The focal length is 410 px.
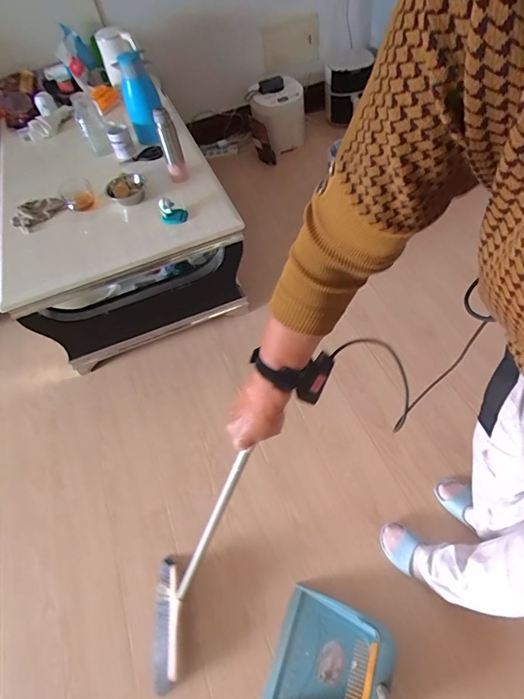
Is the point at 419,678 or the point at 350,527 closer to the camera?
the point at 419,678

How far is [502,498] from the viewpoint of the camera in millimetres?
854

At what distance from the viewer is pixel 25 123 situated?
1.697 meters

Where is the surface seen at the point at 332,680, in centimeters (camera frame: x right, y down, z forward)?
(16.7, 78.9, 97.1)

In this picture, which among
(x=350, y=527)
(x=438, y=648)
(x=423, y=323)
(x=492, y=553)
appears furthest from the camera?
(x=423, y=323)

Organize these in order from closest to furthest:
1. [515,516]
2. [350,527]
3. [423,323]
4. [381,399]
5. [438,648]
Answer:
[515,516] < [438,648] < [350,527] < [381,399] < [423,323]

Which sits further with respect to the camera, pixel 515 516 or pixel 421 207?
pixel 515 516

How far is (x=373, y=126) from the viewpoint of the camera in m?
0.277

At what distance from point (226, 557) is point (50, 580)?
495 mm

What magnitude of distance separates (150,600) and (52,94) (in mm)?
2033

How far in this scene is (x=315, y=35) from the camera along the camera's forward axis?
230.3 centimetres

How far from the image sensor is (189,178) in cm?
149.8

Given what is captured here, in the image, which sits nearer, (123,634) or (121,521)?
(123,634)

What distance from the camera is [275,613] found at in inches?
42.75

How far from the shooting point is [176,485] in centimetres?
128.8

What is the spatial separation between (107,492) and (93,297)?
664 millimetres

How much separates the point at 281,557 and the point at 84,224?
1.238 meters

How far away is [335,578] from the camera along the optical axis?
1127mm

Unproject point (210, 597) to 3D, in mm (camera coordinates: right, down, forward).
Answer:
(-134, 646, 1062)

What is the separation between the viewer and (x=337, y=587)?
3.654 feet

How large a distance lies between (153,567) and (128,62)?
159.8 centimetres

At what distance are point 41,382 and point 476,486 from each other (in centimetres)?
148.1

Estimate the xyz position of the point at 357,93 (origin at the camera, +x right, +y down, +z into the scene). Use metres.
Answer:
(0.550, -1.469, 2.338)
